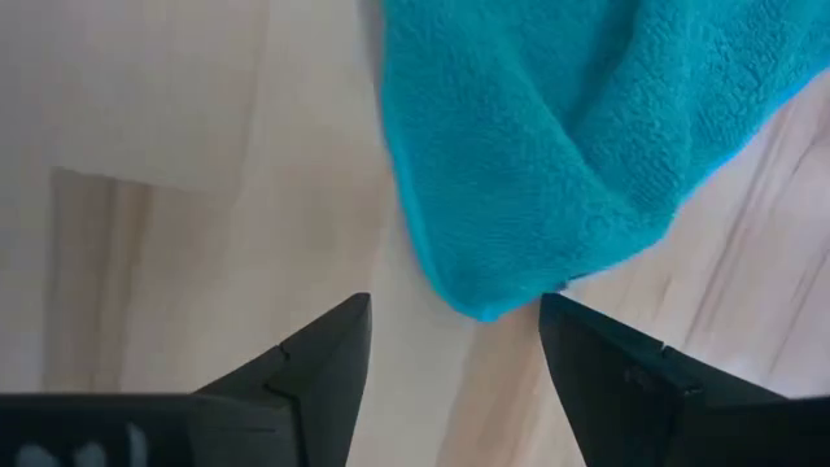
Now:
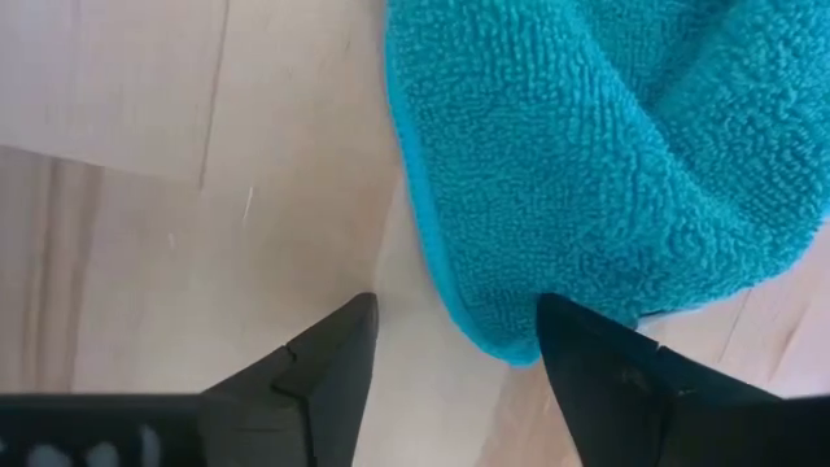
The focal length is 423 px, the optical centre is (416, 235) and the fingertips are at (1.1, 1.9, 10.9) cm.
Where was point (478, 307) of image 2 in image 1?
[453, 279]
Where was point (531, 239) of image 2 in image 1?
[492, 228]
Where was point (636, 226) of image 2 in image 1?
[565, 215]
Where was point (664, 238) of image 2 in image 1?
[583, 223]
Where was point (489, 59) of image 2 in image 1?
[465, 102]
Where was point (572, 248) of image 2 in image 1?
[521, 233]
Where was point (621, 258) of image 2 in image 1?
[555, 239]
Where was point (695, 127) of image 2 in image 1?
[600, 145]
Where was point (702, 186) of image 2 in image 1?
[606, 185]
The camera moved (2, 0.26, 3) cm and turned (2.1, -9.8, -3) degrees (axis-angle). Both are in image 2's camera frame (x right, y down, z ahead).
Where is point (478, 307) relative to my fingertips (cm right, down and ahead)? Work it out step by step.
In image 1: (453, 279)
Lens distortion: small
Without the rotation = (453, 279) rotated by (-2.1, 9.8, 3) degrees = (525, 300)
Disparity in x = 525 − 478 = 47 px
Pixels from centre = 525 − 416 = 109 px
Depth = (focal length × move right − pixels from centre × move ahead) / disparity = (423 × 2 − 109 × 3) / 47 = (846 − 327) / 47 = 519 / 47 = 11.0 cm
Right of the camera = (x − centre x) × depth / focal length = (478 − 416) × 11.0 / 423 = 1.6 cm
Down from the camera = (y − centre y) × depth / focal length = (307 − 235) × 11.0 / 423 = 1.9 cm
From the fingertips = (right, down, depth) − fingertips = (1.6, 1.9, 11.0) − (1.1, 1.9, 10.9) = (0.5, 0.0, 0.1) cm
Between the fingers? yes
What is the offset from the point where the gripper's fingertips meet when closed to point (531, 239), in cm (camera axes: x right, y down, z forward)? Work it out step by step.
In image 1: (492, 228)
Lens distortion: small
Without the rotation = (492, 228) rotated by (-2.1, 9.8, 3) degrees = (570, 250)
Disparity in x = 570 − 531 = 39 px
Pixels from centre = 570 − 416 = 154 px
Depth = (focal length × move right − pixels from centre × move ahead) / disparity = (423 × 2 − 154 × 3) / 39 = (846 − 462) / 39 = 384 / 39 = 9.8 cm
Right of the camera = (x − centre x) × depth / focal length = (531 − 416) × 9.8 / 423 = 2.7 cm
Down from the camera = (y − centre y) × depth / focal length = (239 − 235) × 9.8 / 423 = 0.1 cm
From the fingertips = (right, down, depth) − fingertips = (2.7, 0.1, 9.8) − (1.1, 1.9, 10.9) = (1.6, -1.8, -1.1) cm
Between the fingers? no
